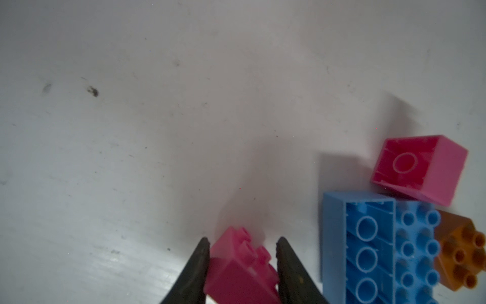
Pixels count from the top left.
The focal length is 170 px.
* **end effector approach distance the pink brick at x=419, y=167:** 2 centimeters
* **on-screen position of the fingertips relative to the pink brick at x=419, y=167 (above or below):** Below
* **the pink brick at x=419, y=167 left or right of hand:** Right
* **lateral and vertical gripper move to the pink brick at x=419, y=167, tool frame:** 10 centimeters to the right / 4 centimeters up
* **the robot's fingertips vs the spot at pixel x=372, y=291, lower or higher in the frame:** Higher
